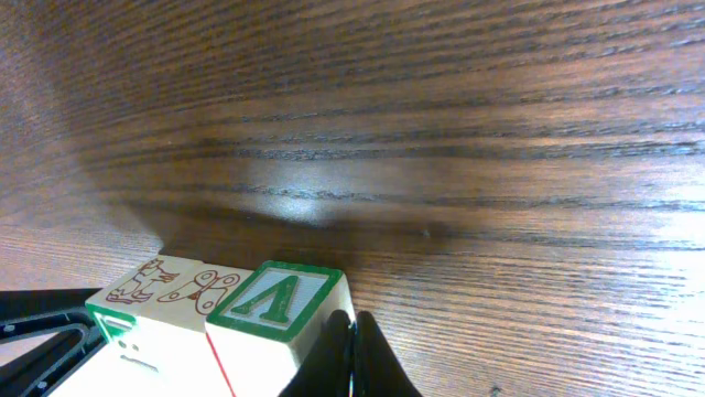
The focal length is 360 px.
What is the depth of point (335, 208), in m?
0.097
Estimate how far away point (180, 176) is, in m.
0.120
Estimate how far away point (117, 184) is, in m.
0.138
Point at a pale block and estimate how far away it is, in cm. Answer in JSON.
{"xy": [266, 323], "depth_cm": 9.0}
